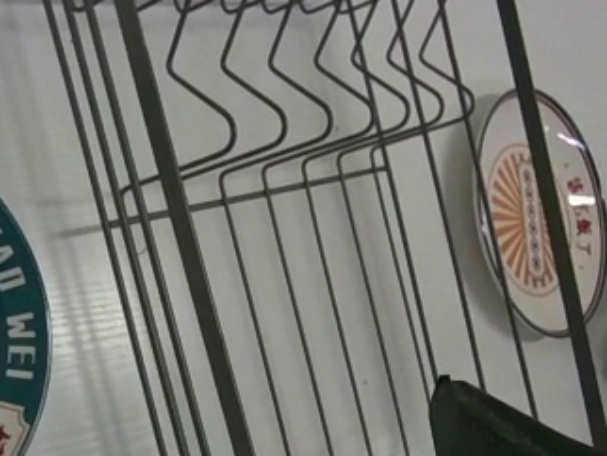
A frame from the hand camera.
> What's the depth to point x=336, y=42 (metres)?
0.486 metres from the camera.
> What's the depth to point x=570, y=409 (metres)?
0.623 metres from the camera.
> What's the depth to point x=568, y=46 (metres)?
0.723 metres from the camera.
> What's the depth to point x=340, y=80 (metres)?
0.477 metres from the camera.
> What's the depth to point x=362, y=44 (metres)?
0.505 metres from the camera.
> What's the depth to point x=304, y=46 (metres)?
0.465 metres from the camera.
